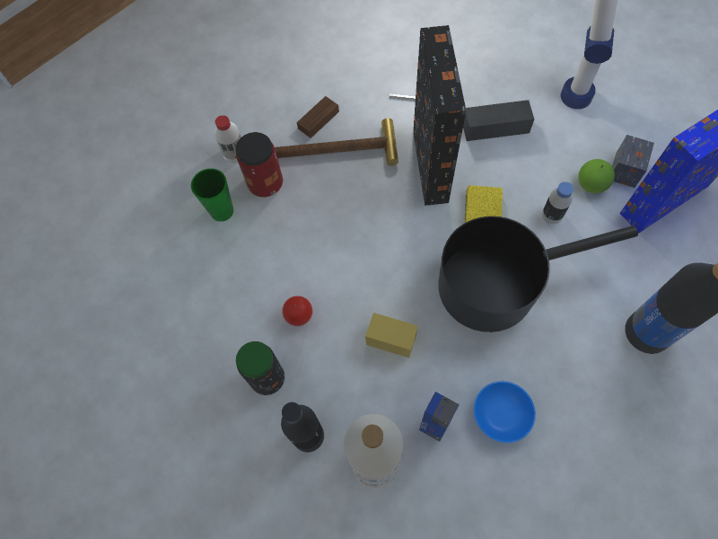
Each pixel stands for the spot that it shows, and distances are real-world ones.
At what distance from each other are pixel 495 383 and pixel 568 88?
706mm

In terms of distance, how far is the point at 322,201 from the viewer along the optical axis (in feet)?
4.496

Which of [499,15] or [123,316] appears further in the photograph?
[499,15]

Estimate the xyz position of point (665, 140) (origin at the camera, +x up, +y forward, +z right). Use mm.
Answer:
(287, 1400, 683)

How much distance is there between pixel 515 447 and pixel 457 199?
0.526 meters

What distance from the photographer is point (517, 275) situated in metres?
1.280

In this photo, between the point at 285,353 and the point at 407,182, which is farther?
the point at 407,182

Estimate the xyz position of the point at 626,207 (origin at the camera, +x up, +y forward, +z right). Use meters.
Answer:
(0.127, 1.300, 0.554)

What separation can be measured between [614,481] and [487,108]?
31.45 inches

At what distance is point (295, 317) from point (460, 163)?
0.511 m

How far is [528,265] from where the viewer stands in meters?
1.277

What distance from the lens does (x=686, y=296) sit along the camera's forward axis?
1.000 meters

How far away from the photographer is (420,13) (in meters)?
1.577

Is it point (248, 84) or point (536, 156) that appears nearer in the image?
point (536, 156)

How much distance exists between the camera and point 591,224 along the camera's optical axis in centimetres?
132.5

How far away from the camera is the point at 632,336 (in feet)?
3.944

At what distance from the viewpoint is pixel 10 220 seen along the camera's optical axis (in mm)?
1381

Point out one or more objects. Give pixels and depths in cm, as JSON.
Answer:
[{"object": "block", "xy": [391, 335], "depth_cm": 118.6}, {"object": "bottle", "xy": [373, 449], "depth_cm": 87.9}]
